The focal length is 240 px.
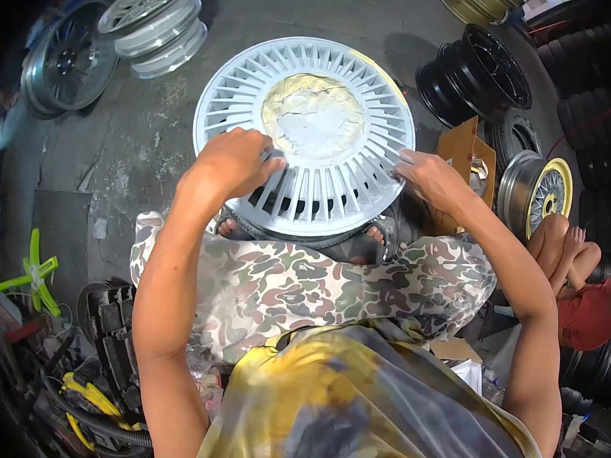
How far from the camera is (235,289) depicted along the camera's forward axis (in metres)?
0.343

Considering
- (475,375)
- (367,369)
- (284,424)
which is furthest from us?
(475,375)

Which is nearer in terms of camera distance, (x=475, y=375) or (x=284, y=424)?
(x=284, y=424)

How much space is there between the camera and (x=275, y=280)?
412mm

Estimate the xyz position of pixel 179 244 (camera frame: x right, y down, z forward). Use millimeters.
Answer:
(-120, 14, 200)

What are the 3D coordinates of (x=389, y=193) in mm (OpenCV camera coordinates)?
(160, -69, 426)

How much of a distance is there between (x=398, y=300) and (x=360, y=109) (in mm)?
374

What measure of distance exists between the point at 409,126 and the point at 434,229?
0.471 meters

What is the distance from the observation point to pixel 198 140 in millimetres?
369

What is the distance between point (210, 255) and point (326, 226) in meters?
0.201

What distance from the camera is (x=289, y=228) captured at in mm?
394

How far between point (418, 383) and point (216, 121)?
53.7 cm

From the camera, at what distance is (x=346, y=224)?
40.9 centimetres

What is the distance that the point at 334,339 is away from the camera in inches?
14.31

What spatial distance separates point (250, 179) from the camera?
0.232 m

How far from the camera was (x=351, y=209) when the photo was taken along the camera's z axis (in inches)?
16.85

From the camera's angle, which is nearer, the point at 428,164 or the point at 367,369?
the point at 367,369

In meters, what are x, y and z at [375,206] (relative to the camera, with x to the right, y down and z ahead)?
(0.130, -0.043, 0.422)

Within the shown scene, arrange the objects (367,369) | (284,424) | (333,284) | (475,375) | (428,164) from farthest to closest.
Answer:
1. (475,375)
2. (333,284)
3. (428,164)
4. (367,369)
5. (284,424)

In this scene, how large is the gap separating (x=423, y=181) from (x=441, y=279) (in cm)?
21.1

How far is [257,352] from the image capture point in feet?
1.133

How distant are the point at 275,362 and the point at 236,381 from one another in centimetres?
7.6
